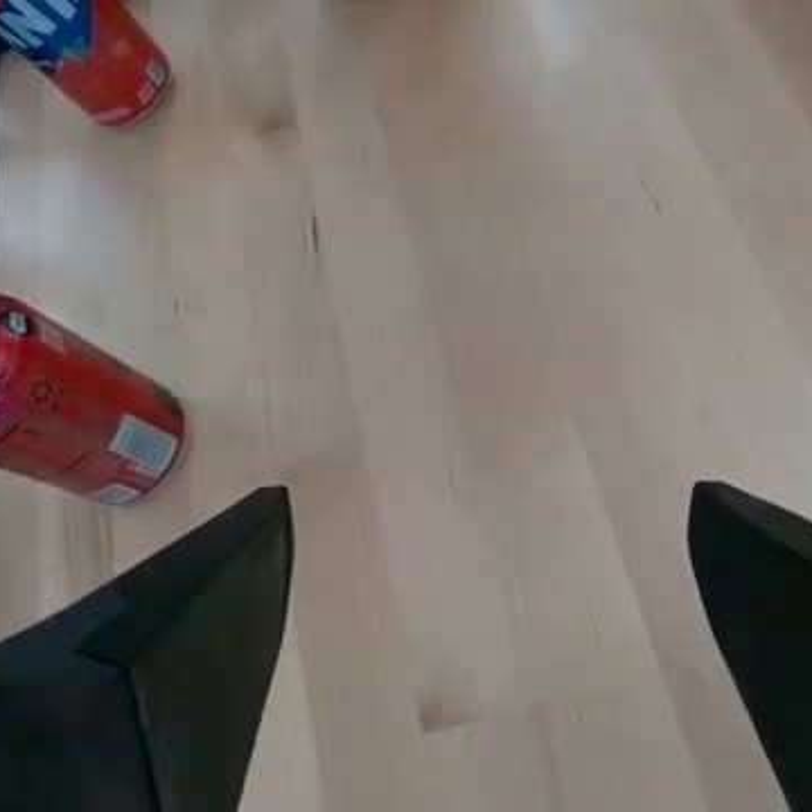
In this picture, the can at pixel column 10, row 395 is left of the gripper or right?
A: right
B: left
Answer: B
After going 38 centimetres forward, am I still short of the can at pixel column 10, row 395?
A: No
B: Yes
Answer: A
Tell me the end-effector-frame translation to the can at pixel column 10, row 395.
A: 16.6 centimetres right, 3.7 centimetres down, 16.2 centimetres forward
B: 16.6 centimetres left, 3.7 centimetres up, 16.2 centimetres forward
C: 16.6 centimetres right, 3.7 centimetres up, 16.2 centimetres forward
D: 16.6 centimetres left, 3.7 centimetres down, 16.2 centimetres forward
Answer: D
